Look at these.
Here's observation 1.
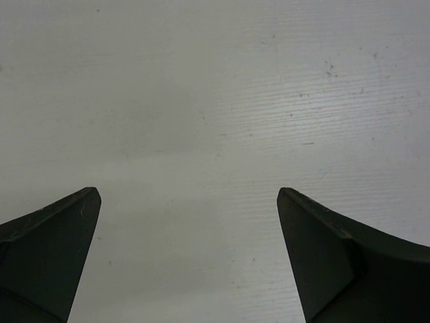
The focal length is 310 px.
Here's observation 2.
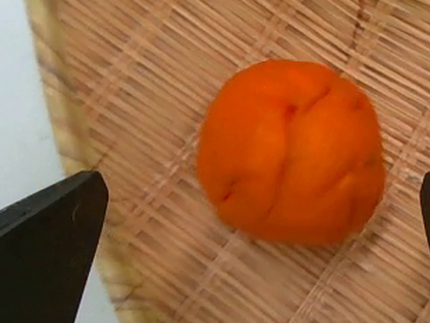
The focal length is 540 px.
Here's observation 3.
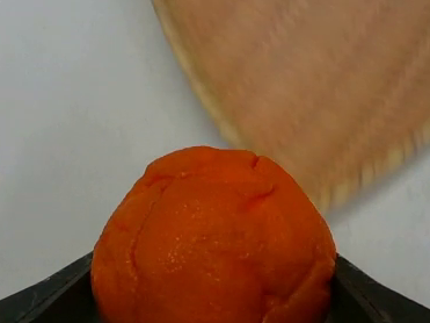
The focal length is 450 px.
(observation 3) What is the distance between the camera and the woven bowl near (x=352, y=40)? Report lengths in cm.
26.7 cm
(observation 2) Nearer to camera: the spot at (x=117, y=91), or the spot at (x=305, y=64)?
the spot at (x=305, y=64)
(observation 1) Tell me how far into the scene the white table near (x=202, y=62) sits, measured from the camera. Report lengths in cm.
27.2 cm
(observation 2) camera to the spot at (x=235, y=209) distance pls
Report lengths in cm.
18.5 cm
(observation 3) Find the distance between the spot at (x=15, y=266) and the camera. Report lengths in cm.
31.0 cm
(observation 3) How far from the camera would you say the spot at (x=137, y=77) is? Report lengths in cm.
30.8 cm
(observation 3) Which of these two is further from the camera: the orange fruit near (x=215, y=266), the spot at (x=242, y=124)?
the spot at (x=242, y=124)
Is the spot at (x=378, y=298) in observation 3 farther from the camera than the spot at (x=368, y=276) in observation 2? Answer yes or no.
no
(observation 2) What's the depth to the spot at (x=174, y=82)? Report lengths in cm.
23.5 cm
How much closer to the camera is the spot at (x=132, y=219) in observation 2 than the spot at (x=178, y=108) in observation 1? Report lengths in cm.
4.6 cm
